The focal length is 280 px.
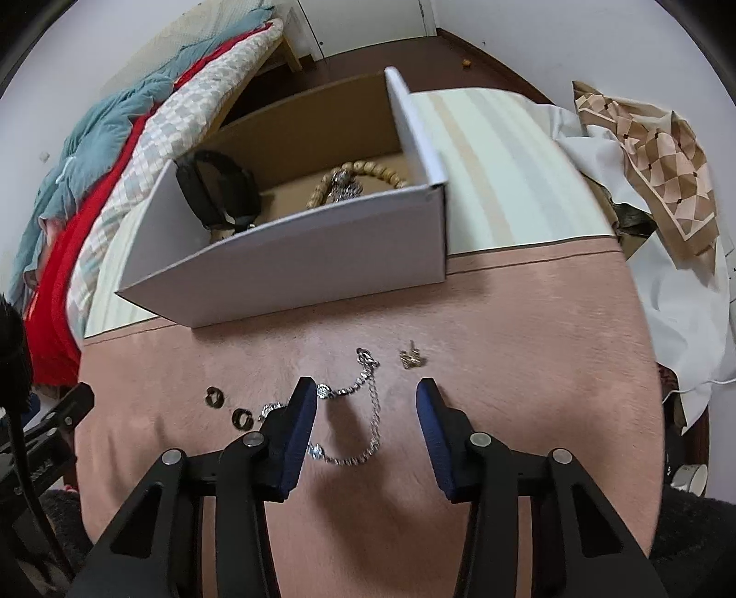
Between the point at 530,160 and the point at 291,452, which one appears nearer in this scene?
the point at 291,452

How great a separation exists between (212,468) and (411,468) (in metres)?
0.087

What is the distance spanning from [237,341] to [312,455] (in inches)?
3.31

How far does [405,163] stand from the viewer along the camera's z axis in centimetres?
17.8

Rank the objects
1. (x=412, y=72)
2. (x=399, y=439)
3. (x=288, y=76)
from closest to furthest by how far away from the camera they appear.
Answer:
(x=399, y=439) → (x=412, y=72) → (x=288, y=76)

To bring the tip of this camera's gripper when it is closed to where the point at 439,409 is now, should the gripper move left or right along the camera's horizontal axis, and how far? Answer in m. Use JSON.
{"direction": "right", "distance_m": 0.025}

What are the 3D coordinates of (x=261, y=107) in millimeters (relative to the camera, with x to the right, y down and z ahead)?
(-605, -1193, 1251)

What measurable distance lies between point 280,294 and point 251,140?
0.396 feet

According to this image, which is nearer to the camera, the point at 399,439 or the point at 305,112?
the point at 399,439

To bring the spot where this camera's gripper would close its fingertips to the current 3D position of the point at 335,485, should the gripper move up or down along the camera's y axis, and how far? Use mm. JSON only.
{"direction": "down", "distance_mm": 49}

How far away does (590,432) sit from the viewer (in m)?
0.097

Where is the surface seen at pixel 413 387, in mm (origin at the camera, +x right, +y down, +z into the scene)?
(23, 35, 130)

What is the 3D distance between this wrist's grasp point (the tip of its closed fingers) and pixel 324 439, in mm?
34

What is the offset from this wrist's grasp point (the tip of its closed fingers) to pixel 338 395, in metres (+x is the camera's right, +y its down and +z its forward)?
(-0.014, 0.005, 0.008)

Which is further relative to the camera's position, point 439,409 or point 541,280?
point 541,280

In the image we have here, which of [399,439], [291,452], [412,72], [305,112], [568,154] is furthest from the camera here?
[412,72]

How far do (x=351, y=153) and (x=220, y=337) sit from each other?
15.9 cm

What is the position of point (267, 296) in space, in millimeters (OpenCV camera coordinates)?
(-52, -9, 143)

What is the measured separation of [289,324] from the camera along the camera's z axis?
0.523ft

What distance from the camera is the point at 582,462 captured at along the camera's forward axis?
94mm

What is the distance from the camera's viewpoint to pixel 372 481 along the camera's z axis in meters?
0.118

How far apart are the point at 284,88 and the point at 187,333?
1.854 meters

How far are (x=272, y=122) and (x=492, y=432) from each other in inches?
8.80

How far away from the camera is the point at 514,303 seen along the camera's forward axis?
131 millimetres

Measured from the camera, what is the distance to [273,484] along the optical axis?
64mm

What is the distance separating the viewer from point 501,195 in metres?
0.155

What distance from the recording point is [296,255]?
0.365 ft
